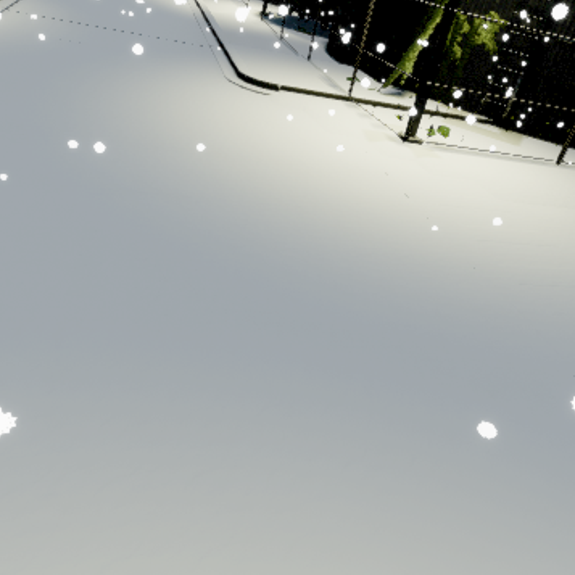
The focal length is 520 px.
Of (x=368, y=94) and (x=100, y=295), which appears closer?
(x=100, y=295)

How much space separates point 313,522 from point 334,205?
615 cm

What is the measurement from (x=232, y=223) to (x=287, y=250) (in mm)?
999

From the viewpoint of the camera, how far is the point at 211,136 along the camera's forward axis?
35.6 ft

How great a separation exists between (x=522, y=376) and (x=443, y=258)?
269 cm

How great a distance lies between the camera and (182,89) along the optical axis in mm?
13470

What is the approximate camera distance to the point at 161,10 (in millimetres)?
24188

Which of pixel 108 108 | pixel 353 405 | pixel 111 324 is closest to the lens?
pixel 353 405

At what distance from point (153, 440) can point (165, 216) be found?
13.2 ft

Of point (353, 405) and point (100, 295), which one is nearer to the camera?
point (353, 405)

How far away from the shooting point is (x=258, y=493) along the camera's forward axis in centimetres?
399

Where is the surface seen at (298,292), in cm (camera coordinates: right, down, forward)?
(15, 6, 649)

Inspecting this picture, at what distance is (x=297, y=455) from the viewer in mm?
4363

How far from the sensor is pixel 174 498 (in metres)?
3.83

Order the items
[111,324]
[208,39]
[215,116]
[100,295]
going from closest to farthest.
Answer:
1. [111,324]
2. [100,295]
3. [215,116]
4. [208,39]

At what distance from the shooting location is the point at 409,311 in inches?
261

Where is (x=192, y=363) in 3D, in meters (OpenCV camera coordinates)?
(-0.92, 0.74, 5.08)

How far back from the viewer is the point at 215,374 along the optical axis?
16.4ft

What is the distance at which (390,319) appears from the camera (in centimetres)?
637

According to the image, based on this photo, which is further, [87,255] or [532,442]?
[87,255]

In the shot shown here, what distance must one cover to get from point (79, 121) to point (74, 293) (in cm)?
572

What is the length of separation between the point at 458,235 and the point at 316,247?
9.73ft

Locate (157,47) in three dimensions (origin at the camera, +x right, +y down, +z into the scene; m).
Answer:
(-4.23, -7.84, 17.15)
